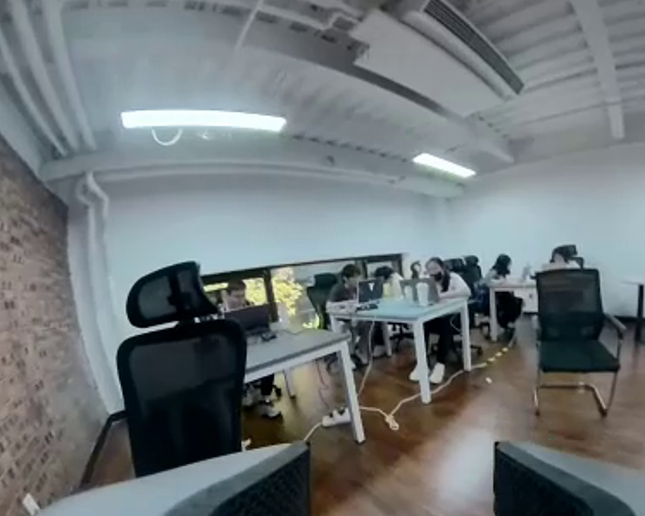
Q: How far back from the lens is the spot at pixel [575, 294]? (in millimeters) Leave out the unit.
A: 1201
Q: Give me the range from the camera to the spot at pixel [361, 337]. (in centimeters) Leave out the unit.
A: 275.9
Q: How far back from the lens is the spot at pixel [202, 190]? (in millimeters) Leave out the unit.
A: 3127
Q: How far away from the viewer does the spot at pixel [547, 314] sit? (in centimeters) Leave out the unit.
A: 128.5
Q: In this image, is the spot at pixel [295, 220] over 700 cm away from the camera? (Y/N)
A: N.
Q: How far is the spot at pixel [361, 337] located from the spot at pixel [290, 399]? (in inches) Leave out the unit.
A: 39.9
